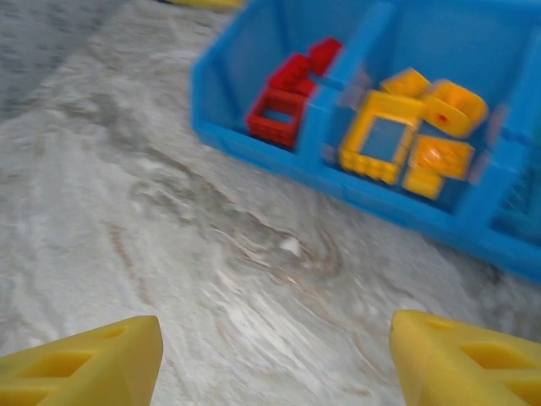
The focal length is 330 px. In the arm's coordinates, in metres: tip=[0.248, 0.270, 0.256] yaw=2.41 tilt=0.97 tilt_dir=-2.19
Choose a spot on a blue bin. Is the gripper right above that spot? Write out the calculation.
Blue bin: pixel (479, 44)
Where the gripper would land: (319, 372)
Gap right in the image ≈ 0.206 m
Gap up in the image ≈ 0.310 m
Image right, in the arm's axes = (cos(yaw), sin(yaw)) = (cos(2.41), sin(2.41)) = (-0.744, 0.668)
Image up, in the arm's axes = (-sin(yaw), cos(yaw)) = (-0.668, -0.744)
Move = gap right × image right + gap up × image up = 0.206 × (-0.744, 0.668) + 0.310 × (-0.668, -0.744) = (-0.360, -0.093) m
Goal = tip + move = (0.248, 0.270) + (-0.360, -0.093) = (-0.112, 0.177) m
Distance to move = √((-0.360)² + (-0.093)²) = 0.372 m
Lined up (within 0.02 m)? 0.372 ≥ 0.02, so no
